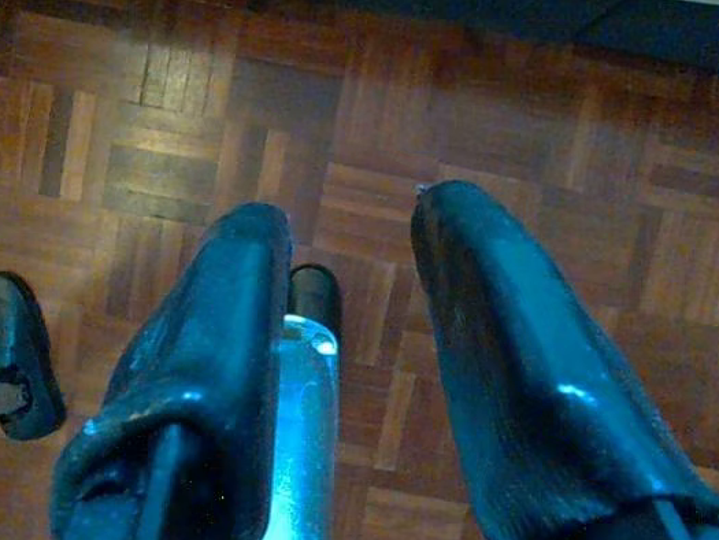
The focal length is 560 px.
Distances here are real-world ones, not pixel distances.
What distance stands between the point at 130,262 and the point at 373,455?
1.276 feet

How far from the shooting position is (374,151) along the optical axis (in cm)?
66.0

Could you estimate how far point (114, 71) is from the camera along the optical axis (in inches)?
24.64

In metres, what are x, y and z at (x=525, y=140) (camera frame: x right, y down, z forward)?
(0.199, -0.156, 0.668)

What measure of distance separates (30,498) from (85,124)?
47.1 centimetres

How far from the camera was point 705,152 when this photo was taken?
2.236 ft

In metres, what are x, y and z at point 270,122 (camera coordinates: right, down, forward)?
(-0.106, -0.174, 0.647)

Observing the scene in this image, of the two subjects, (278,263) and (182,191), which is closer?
(278,263)

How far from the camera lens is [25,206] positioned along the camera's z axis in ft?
2.10

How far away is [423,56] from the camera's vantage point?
25.25 inches

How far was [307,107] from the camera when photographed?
2.121 feet

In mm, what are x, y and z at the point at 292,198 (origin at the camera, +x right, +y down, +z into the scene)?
(-82, -86, 664)

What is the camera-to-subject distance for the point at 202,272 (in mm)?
67

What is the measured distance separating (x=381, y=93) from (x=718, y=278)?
0.49m

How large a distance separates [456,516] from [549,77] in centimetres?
56.7

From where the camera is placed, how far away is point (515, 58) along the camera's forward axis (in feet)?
2.12

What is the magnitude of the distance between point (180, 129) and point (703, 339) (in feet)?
2.32

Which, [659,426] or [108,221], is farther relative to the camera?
[108,221]

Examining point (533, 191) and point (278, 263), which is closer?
point (278, 263)

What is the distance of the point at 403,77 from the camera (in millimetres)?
644

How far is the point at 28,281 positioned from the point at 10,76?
0.24 meters
